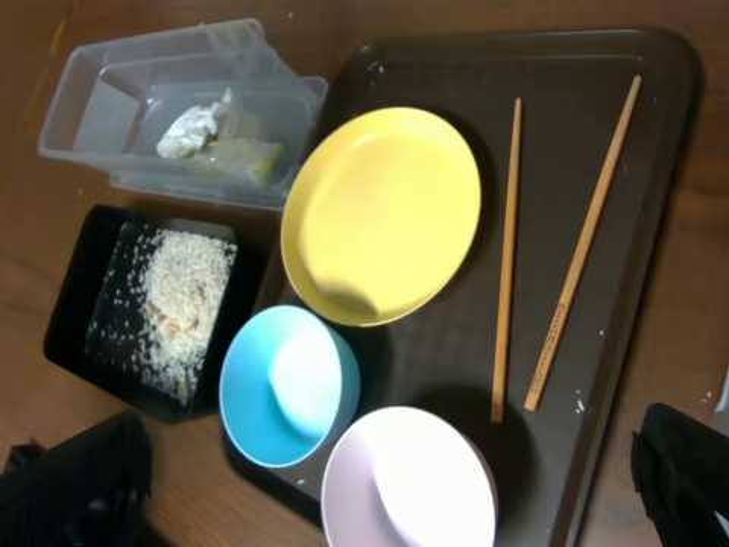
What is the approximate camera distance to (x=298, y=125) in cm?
48.2

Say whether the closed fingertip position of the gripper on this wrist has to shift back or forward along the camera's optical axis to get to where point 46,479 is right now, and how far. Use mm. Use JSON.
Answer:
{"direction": "back", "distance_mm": 26}

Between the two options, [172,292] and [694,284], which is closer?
[694,284]

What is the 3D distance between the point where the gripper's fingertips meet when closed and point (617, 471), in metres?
0.254

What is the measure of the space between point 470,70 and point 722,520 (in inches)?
15.16

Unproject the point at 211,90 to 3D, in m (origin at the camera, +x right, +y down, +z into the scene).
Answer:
(-0.175, -0.211, 0.573)

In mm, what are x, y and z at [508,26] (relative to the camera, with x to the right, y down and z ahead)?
(117, -201, 394)

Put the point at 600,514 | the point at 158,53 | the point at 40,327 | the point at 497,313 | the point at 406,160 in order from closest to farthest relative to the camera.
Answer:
the point at 600,514 < the point at 497,313 < the point at 406,160 < the point at 158,53 < the point at 40,327

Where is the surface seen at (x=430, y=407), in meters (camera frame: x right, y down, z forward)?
(0.048, 0.097, 0.353)

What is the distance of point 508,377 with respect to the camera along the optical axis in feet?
1.078

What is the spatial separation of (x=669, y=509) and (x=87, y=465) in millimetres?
97

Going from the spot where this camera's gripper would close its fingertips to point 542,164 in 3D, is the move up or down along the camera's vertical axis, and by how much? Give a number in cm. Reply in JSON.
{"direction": "up", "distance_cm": 11.3}

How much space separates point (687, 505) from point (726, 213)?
0.272 meters

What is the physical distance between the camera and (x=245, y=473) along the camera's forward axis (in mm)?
428

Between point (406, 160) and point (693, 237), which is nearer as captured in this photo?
point (693, 237)

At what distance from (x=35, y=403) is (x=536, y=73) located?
2.240 feet

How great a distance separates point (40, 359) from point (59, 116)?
0.309m

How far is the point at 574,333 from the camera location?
12.30 inches

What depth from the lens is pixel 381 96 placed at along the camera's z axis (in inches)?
17.48

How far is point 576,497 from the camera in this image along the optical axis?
0.954 feet

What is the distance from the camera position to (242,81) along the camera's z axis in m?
0.392

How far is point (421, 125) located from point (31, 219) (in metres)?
0.652

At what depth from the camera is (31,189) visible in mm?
776

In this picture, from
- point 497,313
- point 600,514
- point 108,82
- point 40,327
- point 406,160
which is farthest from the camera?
point 40,327

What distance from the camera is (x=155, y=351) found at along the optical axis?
0.528 meters

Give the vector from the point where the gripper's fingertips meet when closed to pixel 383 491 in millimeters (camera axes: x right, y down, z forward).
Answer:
(10, 120, 253)
